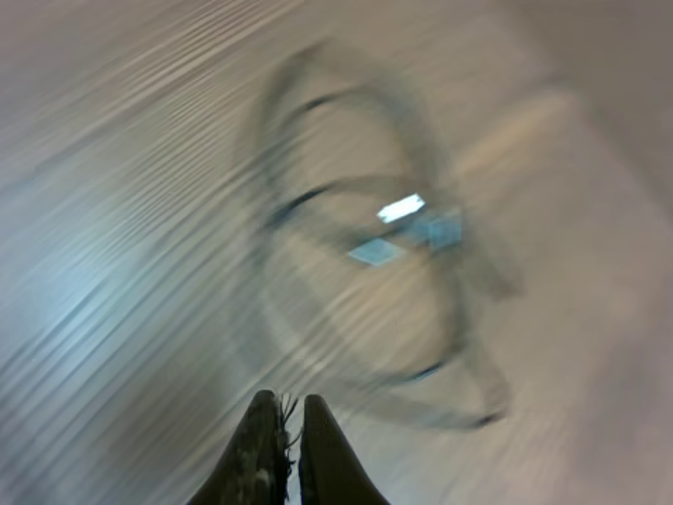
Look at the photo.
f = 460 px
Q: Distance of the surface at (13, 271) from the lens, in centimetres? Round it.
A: 27
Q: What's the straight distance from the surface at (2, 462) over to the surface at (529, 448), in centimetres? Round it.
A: 40
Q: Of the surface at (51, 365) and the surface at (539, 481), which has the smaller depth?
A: surface at (51, 365)
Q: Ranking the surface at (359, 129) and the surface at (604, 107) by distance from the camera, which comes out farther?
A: surface at (604, 107)
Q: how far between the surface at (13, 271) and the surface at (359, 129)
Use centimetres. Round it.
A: 29
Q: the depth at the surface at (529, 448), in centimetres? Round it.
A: 41
